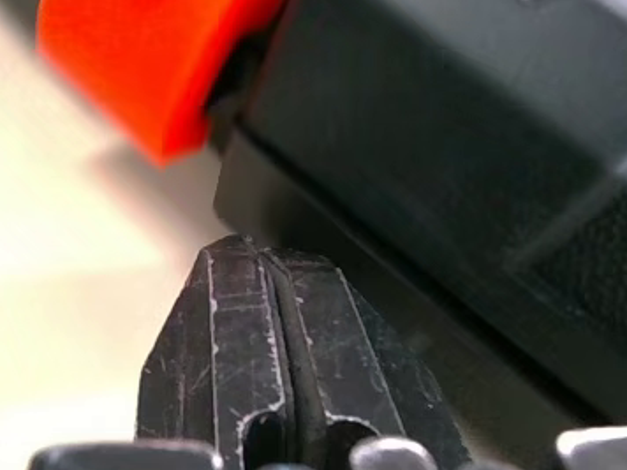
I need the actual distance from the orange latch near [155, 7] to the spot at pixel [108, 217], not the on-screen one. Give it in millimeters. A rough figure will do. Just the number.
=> 52
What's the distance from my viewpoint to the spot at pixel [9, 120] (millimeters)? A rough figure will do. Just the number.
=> 138
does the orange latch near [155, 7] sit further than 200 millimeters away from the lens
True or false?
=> False
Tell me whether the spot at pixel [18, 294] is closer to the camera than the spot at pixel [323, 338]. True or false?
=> False
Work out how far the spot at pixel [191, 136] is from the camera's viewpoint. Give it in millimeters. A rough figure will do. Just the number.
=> 104
